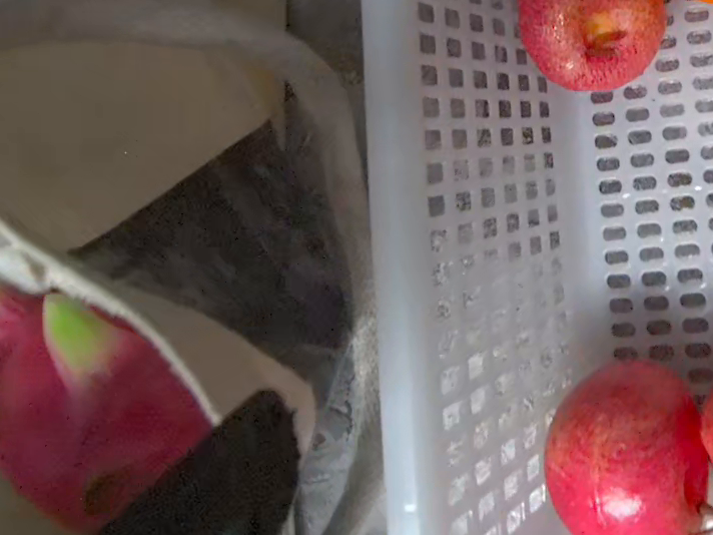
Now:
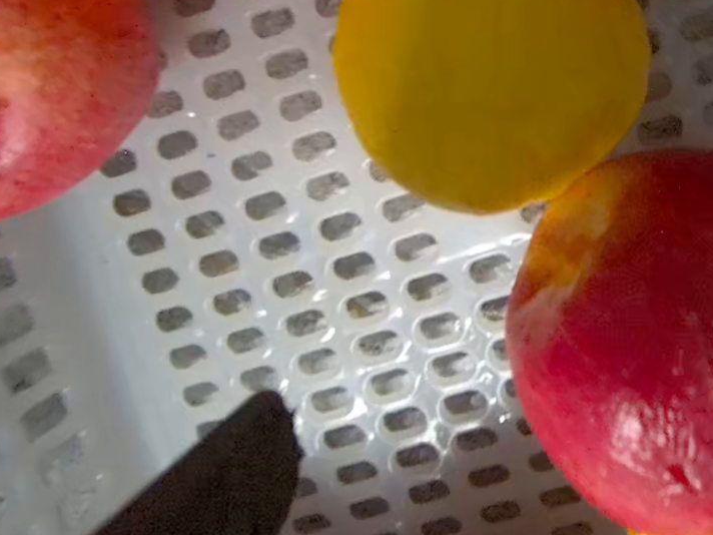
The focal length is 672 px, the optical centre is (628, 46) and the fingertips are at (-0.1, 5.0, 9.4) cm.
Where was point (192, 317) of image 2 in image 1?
[621, 188]
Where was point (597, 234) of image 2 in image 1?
out of view
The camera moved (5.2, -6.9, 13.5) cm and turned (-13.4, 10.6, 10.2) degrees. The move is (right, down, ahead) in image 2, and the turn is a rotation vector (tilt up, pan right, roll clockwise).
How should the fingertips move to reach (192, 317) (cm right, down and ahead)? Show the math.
Same point in image 1: (621, 188)
Lens distortion: small
Without the rotation = (621, 188) rotated by (13.4, -10.6, -10.2) degrees = (508, 40)
Shift in x = 508 − 192 = 316 px
Pixels from centre = 508 − 628 = -120 px
Depth = (focal length × move right − pixels from centre × move ahead) ÷ shift = (672 × 5.2 − (-120) × 13.5) ÷ 316 = (3494.4 − (-1620)) ÷ 316 = 5114.4 ÷ 316 = 16.2 cm
Right of the camera ≈ -10.5 cm
Down from the camera ≈ 6.1 cm
Offset = (right, down, depth) − fingertips = (-10.5, 6.1, 16.2) − (-0.1, 5.0, 9.4) = (-10.4, 1.1, 6.8) cm
Between the fingers? no
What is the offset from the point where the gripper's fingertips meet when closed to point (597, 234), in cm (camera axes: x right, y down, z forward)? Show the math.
Same point in image 1: out of view, so can't triangulate
Depth ≈ 11.3 cm
Right of the camera ≈ -0.5 cm
Down from the camera ≈ 3.0 cm
Offset = (right, down, depth) − fingertips = (-0.5, 3.0, 11.3) − (-0.1, 5.0, 9.4) = (-0.4, -2.0, 1.9) cm
Between the fingers? no
